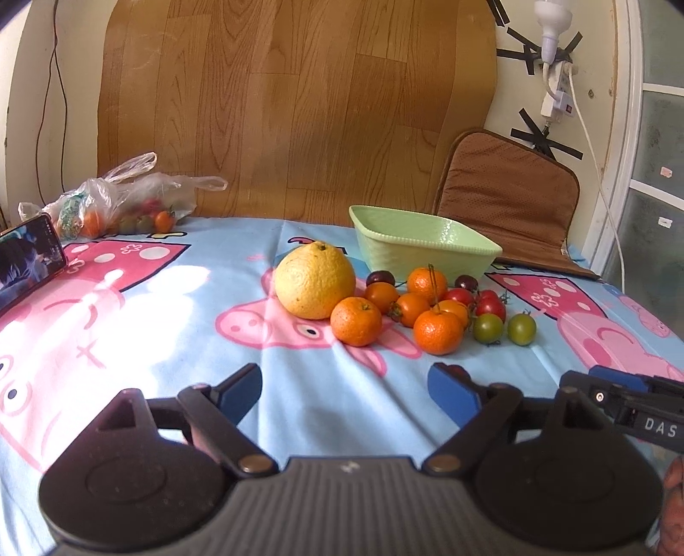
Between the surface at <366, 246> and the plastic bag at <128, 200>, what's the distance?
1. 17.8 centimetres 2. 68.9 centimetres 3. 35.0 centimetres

3. 35.0 centimetres

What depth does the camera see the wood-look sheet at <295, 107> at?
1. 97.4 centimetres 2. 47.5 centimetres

2. 47.5 centimetres

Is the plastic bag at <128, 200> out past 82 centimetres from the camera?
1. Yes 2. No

2. No

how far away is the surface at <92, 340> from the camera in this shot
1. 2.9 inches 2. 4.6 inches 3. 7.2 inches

3. 7.2 inches

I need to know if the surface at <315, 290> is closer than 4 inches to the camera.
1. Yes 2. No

2. No

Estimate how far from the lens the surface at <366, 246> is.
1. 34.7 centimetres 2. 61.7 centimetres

1. 34.7 centimetres

